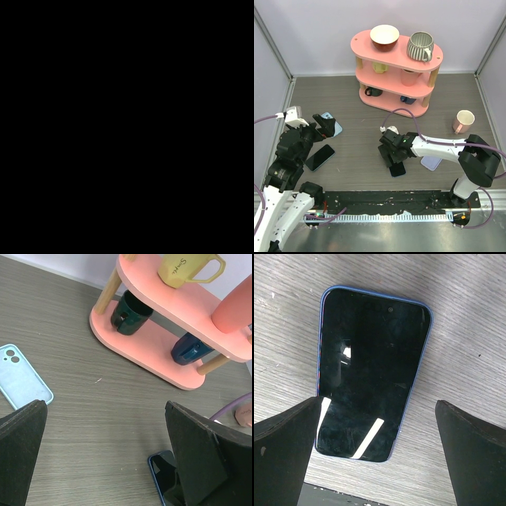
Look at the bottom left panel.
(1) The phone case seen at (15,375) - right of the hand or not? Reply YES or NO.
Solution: NO
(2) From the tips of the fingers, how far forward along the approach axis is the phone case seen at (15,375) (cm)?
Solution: 18.9
